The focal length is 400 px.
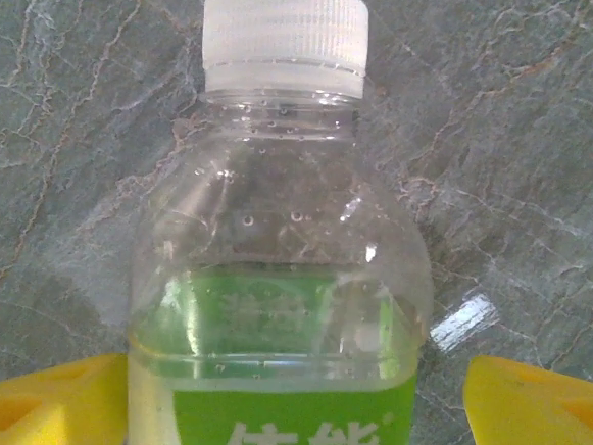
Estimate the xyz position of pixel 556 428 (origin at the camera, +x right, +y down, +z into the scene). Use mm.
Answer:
(42, 33, 63)

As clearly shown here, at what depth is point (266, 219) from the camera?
0.08m

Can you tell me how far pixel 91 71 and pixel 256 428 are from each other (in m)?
0.10

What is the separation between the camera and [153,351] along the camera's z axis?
0.07 m

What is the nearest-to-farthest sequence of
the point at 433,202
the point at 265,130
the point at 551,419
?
the point at 551,419, the point at 265,130, the point at 433,202

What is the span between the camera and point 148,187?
4.51 inches

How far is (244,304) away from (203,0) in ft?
0.27

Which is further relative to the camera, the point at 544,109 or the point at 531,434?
the point at 544,109

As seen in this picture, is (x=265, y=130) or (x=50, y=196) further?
(x=50, y=196)

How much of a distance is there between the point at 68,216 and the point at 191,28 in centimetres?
6.4

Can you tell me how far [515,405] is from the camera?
0.07 m

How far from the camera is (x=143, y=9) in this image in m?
0.10

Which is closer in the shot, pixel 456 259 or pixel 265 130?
pixel 265 130

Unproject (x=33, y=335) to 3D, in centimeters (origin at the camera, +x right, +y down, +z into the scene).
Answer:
(-8.3, 3.5, 12.4)

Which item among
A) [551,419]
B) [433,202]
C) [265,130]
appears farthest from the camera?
[433,202]

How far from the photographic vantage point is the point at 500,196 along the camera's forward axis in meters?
0.11

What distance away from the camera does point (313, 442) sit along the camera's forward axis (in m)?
0.07

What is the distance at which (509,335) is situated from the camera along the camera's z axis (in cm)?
12.2

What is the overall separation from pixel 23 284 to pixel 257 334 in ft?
0.31

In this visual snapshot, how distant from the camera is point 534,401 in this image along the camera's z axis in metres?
0.07

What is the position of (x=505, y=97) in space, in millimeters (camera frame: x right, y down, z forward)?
(57, -34, 108)

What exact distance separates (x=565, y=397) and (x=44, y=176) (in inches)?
5.37

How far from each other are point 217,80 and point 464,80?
6.7 centimetres
